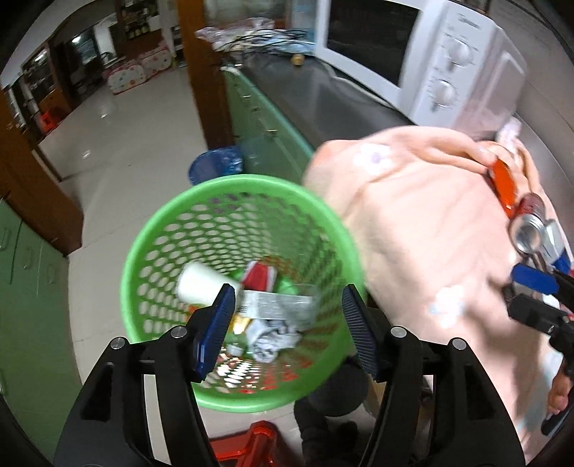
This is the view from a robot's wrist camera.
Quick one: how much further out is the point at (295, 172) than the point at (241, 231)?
6.6 centimetres
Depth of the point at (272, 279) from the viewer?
39.3 centimetres
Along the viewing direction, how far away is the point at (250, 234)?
35.6 centimetres
